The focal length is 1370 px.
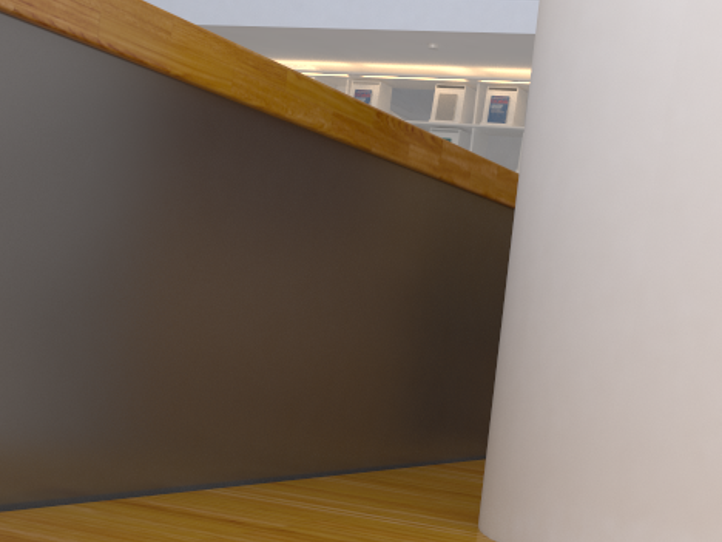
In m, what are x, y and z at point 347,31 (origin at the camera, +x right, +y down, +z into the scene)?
(-0.08, -1.61, 9.50)

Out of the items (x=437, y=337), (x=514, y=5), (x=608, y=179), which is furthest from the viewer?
(x=514, y=5)

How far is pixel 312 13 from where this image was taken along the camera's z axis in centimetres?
954

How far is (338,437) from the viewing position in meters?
1.54

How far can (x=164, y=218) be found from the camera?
1211 millimetres

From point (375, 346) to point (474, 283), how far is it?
11.9 inches

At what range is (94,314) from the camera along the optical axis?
113 cm

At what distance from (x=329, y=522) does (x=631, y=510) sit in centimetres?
27

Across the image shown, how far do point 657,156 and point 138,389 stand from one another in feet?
1.59

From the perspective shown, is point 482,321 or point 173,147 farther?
point 482,321

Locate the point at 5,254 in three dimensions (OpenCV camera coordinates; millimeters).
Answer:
(-260, -11, 1036)

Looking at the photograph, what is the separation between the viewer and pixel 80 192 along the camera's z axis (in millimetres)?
1109

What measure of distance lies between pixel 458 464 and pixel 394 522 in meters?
0.63

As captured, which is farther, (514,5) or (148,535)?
(514,5)

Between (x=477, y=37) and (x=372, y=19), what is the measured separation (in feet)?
2.38

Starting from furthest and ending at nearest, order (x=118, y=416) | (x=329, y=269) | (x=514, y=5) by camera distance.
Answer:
1. (x=514, y=5)
2. (x=329, y=269)
3. (x=118, y=416)

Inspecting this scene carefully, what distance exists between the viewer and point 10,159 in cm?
103

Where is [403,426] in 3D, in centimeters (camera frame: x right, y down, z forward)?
(5, 19, 170)

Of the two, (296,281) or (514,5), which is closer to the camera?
(296,281)

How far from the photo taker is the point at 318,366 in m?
1.48

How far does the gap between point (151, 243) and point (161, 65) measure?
15 centimetres

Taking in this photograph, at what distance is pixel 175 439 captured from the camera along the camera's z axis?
1250mm

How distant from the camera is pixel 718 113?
1022 mm
